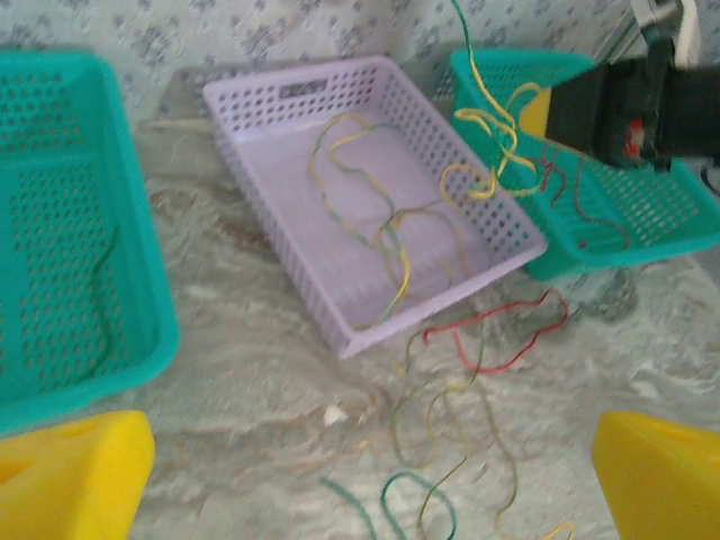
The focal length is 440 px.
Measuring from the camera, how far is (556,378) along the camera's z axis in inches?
18.97

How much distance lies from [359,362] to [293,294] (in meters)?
0.099

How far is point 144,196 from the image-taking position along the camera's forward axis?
36.0 centimetres

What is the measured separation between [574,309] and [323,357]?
0.317 m

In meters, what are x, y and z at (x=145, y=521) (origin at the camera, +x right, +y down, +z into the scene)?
(-0.168, 0.192, 0.334)

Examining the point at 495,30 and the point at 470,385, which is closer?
the point at 470,385

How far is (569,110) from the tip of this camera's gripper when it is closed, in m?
0.285

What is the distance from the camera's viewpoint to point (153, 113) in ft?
1.760

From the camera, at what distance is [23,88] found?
0.423 meters

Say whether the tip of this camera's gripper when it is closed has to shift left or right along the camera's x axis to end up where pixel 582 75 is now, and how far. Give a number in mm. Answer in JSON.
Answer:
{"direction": "right", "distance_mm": 142}

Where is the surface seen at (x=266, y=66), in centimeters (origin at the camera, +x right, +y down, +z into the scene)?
(-12.3, -25.2, 54.2)

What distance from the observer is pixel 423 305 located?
1.293 ft

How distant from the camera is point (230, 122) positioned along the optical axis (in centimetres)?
52.4

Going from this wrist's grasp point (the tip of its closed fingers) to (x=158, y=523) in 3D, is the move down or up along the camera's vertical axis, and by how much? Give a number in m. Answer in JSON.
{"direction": "down", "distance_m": 0.159}

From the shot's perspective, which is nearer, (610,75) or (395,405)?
(610,75)

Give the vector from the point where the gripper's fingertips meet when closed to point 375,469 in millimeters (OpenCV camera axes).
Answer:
(7, 142, 298)

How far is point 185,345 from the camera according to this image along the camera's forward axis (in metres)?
0.410

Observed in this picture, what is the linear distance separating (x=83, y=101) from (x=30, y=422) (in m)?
0.336

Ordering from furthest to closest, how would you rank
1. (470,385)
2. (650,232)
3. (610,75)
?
(650,232), (470,385), (610,75)

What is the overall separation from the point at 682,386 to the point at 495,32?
52.8 centimetres

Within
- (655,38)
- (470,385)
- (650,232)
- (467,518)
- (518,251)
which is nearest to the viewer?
(655,38)

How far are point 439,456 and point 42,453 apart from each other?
1.270 feet

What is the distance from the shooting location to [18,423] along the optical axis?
26.2 cm

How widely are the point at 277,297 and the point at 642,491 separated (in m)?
0.405

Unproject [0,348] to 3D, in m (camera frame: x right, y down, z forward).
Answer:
(-0.310, 0.066, 0.370)

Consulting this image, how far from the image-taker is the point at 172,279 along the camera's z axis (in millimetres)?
441
